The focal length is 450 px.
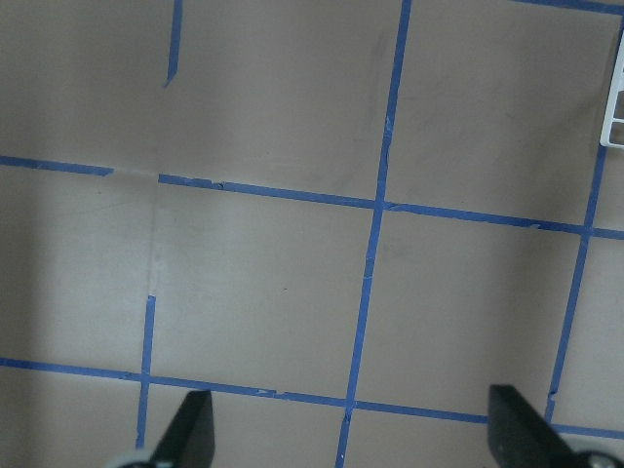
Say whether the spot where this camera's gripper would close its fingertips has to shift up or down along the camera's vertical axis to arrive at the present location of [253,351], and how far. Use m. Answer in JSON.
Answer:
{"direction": "down", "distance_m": 0.081}

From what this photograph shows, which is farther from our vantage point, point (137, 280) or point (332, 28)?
point (137, 280)

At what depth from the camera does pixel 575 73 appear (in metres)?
0.49

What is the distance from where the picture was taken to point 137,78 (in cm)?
49.5

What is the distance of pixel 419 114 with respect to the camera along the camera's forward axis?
0.50 m

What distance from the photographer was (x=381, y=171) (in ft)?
1.66

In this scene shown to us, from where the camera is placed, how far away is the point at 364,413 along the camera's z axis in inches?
21.38

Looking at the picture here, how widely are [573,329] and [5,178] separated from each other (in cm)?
67.4

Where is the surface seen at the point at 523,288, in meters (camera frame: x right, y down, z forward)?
(0.240, 0.062, 0.521)

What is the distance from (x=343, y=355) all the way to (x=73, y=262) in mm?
331

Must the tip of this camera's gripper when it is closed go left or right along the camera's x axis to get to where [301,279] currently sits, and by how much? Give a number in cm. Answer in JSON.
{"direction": "left", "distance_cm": 2.6}

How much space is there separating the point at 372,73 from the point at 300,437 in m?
0.43

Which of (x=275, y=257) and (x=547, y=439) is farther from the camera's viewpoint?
(x=275, y=257)

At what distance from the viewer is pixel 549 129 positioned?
1.630ft

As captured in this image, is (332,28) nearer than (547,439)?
No

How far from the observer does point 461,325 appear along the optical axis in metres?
0.53

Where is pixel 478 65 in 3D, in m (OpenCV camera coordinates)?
(0.177, -0.182, 0.489)

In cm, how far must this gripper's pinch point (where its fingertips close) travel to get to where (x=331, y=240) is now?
36.0

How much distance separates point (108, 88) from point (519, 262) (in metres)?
0.50

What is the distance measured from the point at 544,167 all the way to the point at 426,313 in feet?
0.69

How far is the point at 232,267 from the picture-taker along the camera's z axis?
0.52m

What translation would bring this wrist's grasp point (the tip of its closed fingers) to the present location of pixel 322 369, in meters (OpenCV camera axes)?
(-0.002, 0.102, 0.376)

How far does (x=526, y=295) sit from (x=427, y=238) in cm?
13.3

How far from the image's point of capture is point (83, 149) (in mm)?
506

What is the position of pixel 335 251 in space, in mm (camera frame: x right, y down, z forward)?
(25, 19, 518)

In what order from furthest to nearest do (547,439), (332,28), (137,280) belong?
1. (137,280)
2. (332,28)
3. (547,439)

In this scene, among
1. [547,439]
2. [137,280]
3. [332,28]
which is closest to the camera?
[547,439]
